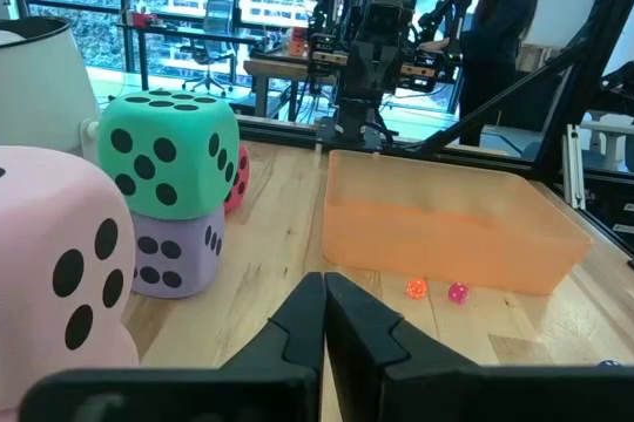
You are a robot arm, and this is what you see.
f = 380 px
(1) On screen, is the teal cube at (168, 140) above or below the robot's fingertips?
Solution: above
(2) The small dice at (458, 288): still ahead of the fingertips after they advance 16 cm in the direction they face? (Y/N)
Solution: Y
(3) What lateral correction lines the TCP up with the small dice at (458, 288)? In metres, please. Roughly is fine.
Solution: right by 0.15 m
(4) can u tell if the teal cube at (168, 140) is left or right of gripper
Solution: left
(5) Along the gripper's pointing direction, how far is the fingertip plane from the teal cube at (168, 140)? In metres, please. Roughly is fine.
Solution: 0.15 m
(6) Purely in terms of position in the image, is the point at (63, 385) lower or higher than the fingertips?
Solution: lower
